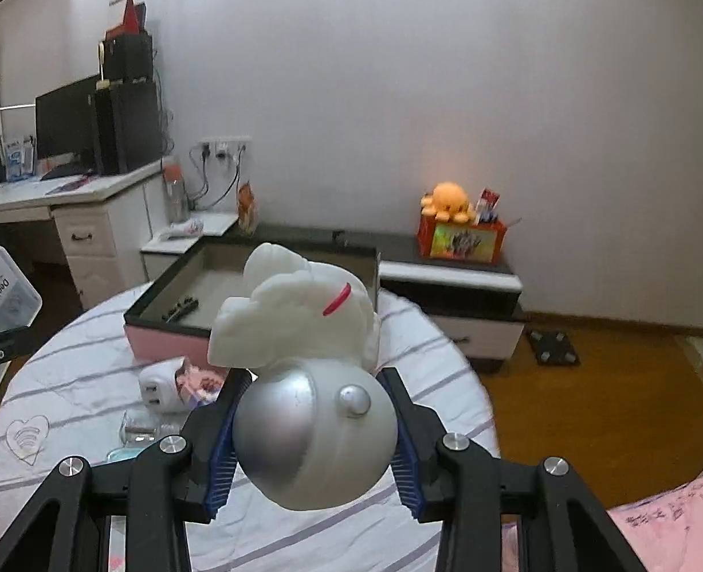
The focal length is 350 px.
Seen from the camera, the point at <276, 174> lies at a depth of 1.428 meters.
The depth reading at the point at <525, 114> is 1.227 meters.
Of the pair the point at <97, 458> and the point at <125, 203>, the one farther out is the point at <125, 203>.
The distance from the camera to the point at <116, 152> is 1.057 meters.
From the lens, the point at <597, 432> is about 1.073 meters away.
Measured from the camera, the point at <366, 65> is 1.186 meters away.
